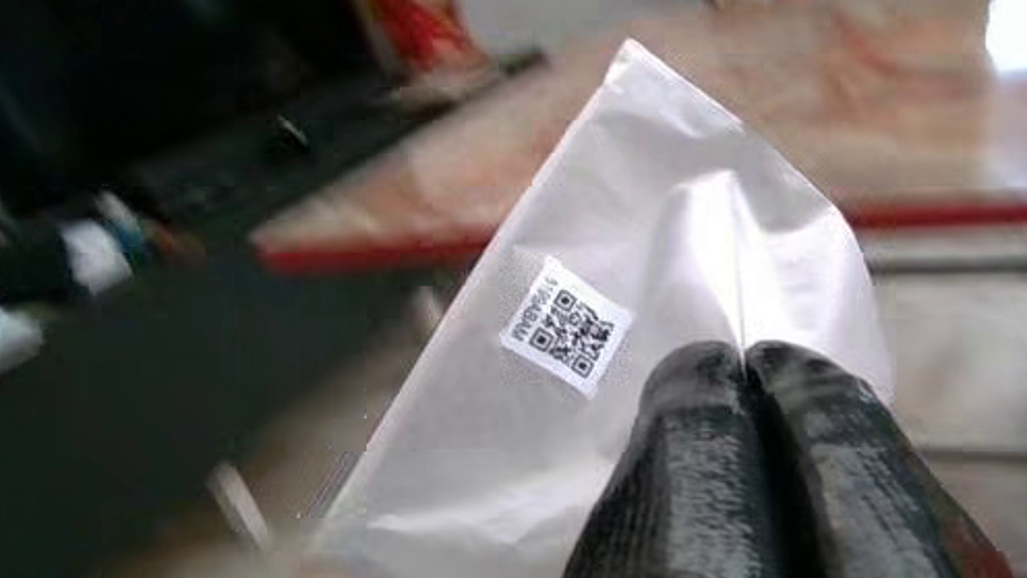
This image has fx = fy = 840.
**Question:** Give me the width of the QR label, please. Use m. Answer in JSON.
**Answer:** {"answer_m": 0.014}

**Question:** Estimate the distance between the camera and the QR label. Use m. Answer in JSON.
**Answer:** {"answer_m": 0.114}

